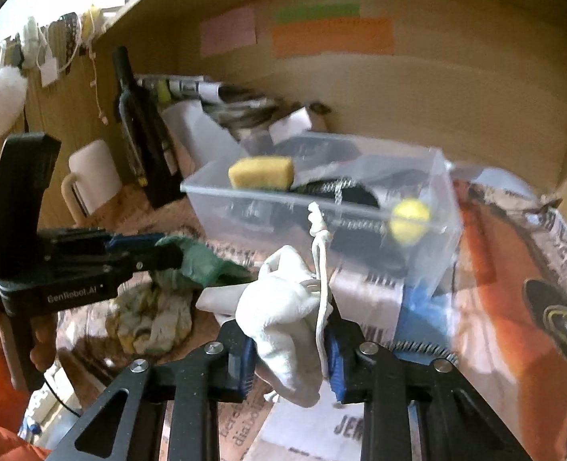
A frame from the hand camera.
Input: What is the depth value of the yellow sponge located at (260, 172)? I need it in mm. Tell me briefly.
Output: 242mm from the camera.
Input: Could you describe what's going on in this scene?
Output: A black gripper is holding a bunched-up white cloth over a cluttered table covered with a colourful printed surface. Behind it is a clear plastic bin with a few items inside, and a dark bottle and a pale mug stand to the left. Another black device and part of a person's hand can be seen at the left edge.
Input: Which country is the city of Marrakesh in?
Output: Morocco
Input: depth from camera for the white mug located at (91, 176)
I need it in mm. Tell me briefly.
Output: 310mm.
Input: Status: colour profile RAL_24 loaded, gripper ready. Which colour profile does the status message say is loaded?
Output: RAL_24
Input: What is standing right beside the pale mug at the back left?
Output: A dark bottle
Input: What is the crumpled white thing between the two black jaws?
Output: A white cloth
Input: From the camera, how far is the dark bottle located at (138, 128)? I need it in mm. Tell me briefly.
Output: 310mm from the camera.
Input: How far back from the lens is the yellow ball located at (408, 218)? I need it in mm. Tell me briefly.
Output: Approximately 153mm.
